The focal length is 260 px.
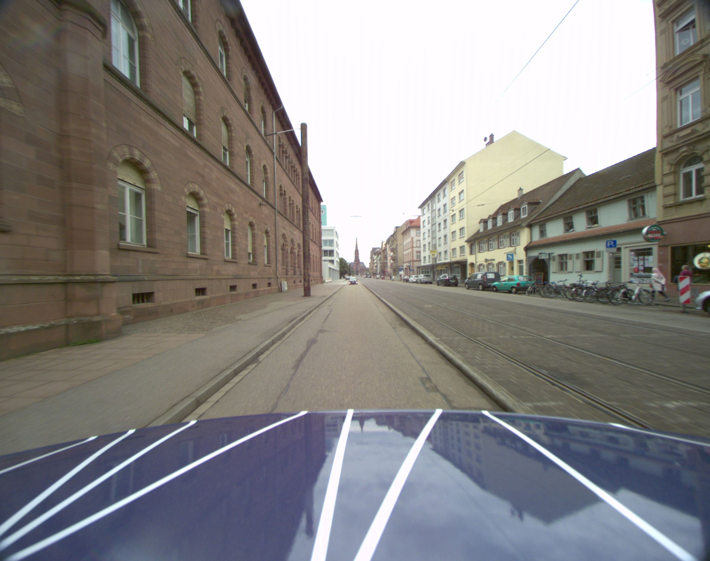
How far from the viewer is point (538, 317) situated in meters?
8.85

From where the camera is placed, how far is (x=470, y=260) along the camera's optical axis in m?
37.7

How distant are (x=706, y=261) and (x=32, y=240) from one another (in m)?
23.8

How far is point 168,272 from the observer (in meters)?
9.47

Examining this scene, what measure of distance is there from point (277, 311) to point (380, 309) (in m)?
4.84

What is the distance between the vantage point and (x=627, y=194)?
1627 cm

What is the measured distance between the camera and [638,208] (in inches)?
626

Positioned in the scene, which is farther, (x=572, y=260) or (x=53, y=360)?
(x=572, y=260)

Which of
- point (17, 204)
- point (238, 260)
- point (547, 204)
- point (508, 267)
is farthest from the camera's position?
point (508, 267)

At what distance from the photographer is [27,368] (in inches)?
177

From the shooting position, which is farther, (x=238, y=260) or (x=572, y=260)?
(x=572, y=260)

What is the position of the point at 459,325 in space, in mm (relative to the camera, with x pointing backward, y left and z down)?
(-7872, -3093, 1328)

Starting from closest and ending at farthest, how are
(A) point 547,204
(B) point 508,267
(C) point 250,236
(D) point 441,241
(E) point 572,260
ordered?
(C) point 250,236 < (E) point 572,260 < (A) point 547,204 < (B) point 508,267 < (D) point 441,241

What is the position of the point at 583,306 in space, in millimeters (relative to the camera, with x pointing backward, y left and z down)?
(-12459, -10709, 1244)

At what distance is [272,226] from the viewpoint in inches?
856

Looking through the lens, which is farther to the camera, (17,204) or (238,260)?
(238,260)

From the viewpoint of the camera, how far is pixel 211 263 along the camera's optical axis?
487 inches

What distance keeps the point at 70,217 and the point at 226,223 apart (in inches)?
365

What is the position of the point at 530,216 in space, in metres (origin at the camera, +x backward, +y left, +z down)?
(-26.24, -17.40, -6.38)

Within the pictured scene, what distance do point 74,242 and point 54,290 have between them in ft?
3.56

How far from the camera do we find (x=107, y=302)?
19.7ft

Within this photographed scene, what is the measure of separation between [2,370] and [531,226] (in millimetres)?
31529

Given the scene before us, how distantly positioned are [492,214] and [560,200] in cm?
1346
